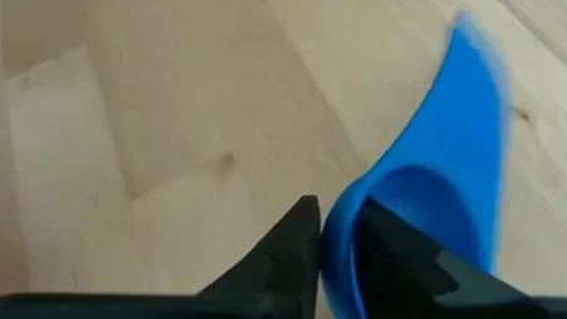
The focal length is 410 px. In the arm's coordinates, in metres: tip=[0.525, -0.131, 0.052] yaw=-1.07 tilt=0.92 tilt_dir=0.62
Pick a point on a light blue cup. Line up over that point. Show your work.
Light blue cup: pixel (433, 179)
Where the gripper would land: (344, 258)
Offset right in the picture ≈ 0.028 m
Offset up in the picture ≈ 0.009 m
Picture right, in the arm's axes = (cos(yaw), sin(yaw)) = (cos(-1.07), sin(-1.07)) = (0.480, -0.877)
Picture up, in the arm's axes = (-sin(yaw), cos(yaw)) = (0.877, 0.480)
Move = offset right × picture right + offset up × picture up = 0.028 × (0.480, -0.877) + 0.009 × (0.877, 0.480) = (0.021, -0.020) m
Goal = tip + move = (0.525, -0.131) + (0.021, -0.020) = (0.546, -0.151) m
Length of the move = √(0.021² + (-0.020)²) = 0.029 m
Lined up before the move (within 0.02 m)? 0.029 ≥ 0.02, so no
